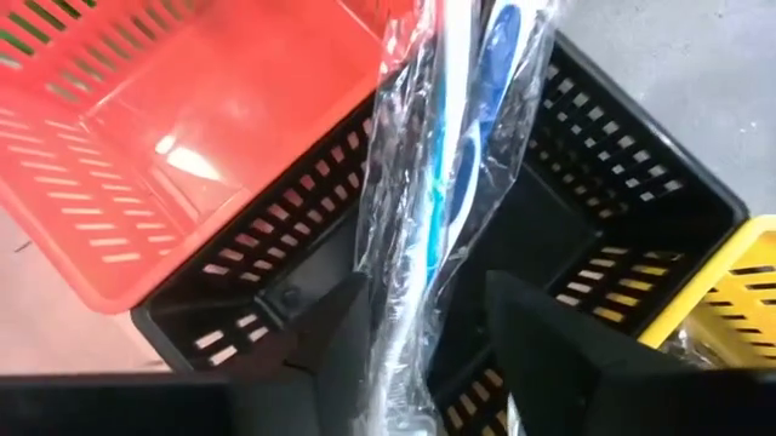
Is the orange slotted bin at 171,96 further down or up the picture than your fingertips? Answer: up
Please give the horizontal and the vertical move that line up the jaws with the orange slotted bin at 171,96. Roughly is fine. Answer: 11 cm to the left; 5 cm up
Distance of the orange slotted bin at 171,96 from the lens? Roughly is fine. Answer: 17 cm
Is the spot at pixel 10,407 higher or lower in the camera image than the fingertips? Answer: lower
